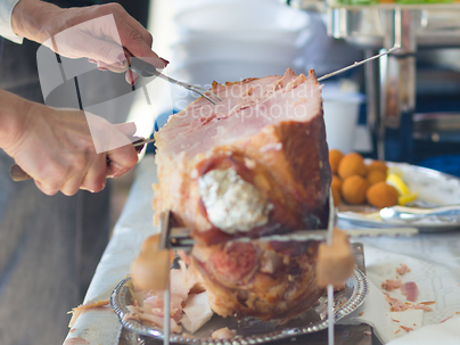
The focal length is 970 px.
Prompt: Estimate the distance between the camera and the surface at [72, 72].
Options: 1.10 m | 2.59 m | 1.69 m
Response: 1.10 m

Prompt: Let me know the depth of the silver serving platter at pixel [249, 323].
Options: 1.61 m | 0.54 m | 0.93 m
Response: 0.93 m

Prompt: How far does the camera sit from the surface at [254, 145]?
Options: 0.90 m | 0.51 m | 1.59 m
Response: 0.90 m

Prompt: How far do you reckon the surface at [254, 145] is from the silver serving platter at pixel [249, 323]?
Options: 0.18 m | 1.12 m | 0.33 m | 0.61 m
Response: 0.18 m

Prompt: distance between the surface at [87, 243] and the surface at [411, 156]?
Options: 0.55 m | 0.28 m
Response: 0.55 m

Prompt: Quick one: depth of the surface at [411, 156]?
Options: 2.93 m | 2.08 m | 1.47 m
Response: 1.47 m

